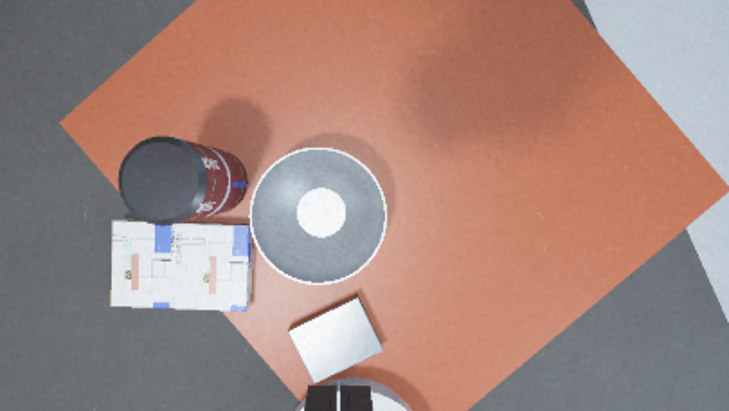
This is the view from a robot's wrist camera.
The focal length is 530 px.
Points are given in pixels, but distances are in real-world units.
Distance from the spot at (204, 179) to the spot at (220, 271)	5 inches
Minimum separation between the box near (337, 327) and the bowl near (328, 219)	1 inch
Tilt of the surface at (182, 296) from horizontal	0 deg
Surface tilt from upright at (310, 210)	90 deg
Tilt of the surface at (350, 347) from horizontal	0 deg
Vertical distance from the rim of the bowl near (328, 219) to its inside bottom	2 inches
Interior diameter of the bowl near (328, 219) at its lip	4 inches
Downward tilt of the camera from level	87 deg
